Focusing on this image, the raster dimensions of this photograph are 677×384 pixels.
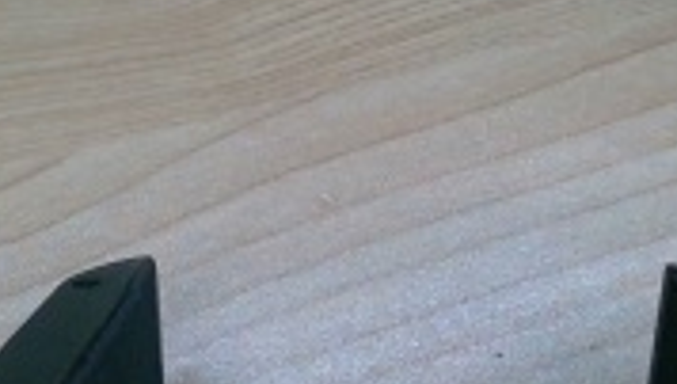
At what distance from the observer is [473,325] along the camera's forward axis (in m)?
0.118

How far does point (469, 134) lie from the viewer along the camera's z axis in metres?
0.138

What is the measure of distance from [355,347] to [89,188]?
4.9cm

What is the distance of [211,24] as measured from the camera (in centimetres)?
15.0

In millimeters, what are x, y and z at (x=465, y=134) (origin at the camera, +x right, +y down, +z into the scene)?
(21, -9, 137)

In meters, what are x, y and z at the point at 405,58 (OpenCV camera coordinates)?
(0.011, -0.023, 0.146)

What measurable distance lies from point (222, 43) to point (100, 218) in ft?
0.130

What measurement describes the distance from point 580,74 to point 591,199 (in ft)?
0.085

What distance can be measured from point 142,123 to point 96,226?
20 millimetres

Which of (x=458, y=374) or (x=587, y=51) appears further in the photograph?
(x=587, y=51)

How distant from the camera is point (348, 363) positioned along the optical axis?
114mm

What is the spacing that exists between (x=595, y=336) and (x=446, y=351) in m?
0.022

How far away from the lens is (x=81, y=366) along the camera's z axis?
71 millimetres

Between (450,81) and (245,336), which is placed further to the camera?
(450,81)

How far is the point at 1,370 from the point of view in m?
0.069

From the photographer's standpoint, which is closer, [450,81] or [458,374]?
[458,374]

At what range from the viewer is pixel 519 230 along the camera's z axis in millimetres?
127

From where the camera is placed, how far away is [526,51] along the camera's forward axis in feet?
0.486

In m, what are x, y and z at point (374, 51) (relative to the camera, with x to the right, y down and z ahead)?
(0.006, -0.024, 0.147)

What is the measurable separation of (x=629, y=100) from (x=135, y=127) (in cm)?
8.3

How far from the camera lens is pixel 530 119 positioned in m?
0.139
